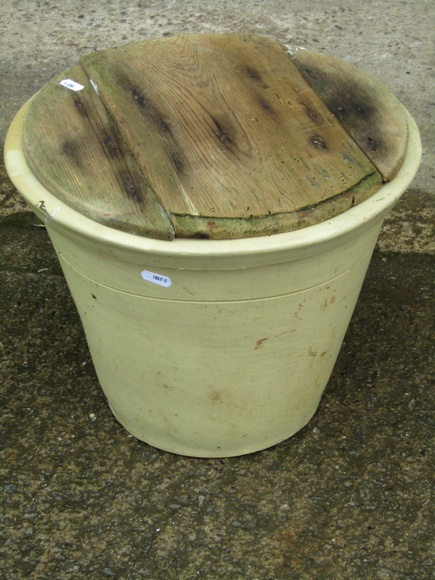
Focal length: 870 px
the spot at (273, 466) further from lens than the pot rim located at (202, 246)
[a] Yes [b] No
a
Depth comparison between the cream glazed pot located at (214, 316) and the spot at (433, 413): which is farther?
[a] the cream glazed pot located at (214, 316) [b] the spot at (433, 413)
b
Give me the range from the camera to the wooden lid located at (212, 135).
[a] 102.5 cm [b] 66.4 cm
a
